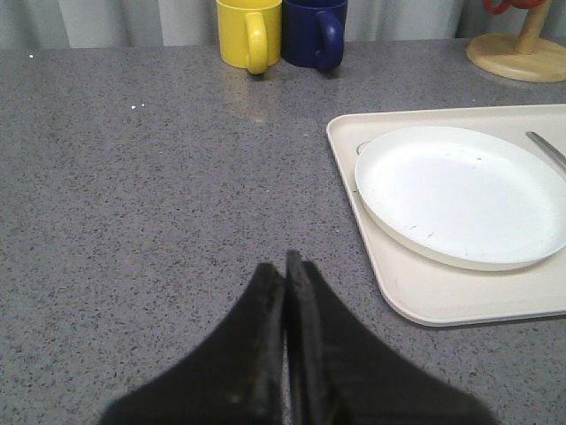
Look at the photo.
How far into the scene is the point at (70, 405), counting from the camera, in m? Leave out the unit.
0.253

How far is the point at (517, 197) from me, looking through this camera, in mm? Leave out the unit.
394

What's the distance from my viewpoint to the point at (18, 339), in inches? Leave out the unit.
11.2

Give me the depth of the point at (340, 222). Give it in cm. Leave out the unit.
37.2

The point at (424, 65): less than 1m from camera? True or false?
True

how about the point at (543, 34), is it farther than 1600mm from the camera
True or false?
False

